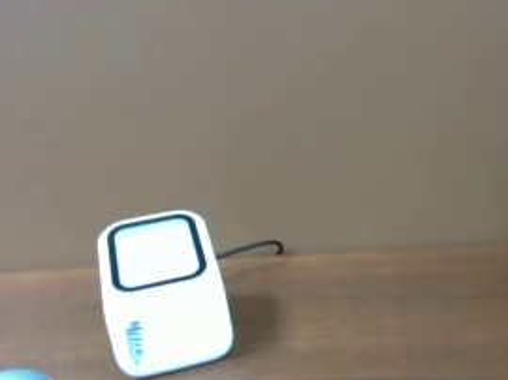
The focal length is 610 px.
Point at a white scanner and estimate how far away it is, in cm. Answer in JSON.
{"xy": [168, 320], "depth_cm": 45.0}
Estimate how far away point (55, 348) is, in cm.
51.3
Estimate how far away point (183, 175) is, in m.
0.611
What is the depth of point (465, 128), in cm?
56.6
